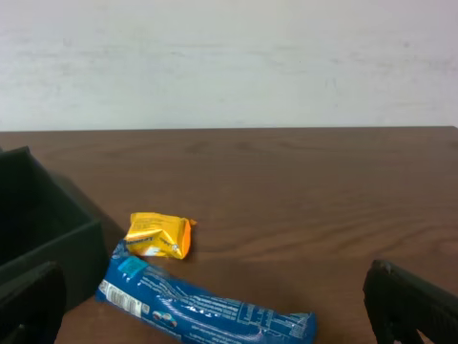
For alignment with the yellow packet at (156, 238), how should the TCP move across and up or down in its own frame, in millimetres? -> Left: 57 millimeters, down: 118 millimeters
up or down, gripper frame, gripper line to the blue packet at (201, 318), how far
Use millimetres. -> Down: 118 millimeters
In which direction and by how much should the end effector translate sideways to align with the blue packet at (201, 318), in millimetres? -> Left: 8 millimeters
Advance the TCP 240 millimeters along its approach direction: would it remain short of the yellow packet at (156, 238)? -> No
